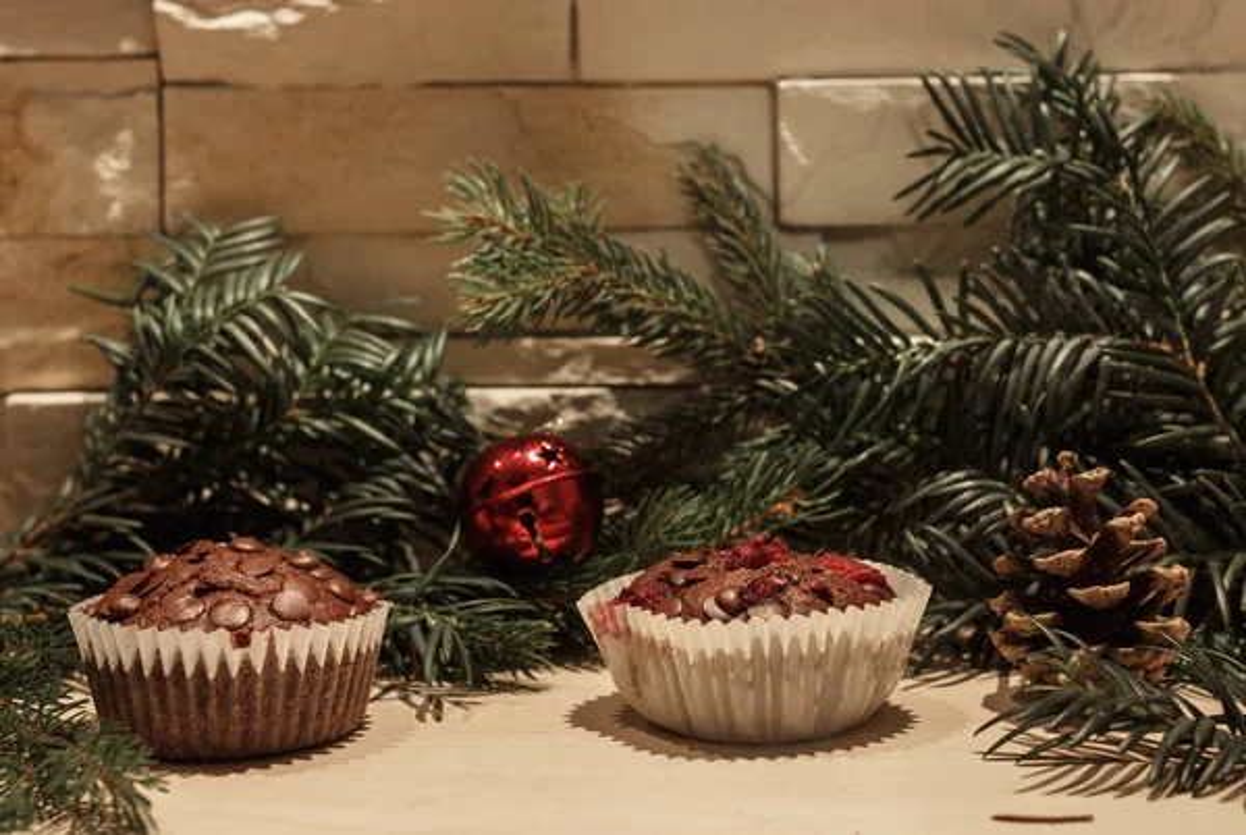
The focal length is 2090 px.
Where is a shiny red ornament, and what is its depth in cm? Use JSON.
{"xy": [530, 503], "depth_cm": 53.5}
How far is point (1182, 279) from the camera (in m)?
0.53
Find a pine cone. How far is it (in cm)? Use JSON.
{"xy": [1087, 578], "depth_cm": 47.7}
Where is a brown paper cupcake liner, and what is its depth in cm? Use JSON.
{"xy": [231, 684], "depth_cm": 44.9}
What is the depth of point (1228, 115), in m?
0.59
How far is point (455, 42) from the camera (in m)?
0.61
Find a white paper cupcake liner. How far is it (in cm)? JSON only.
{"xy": [756, 663], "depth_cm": 45.8}
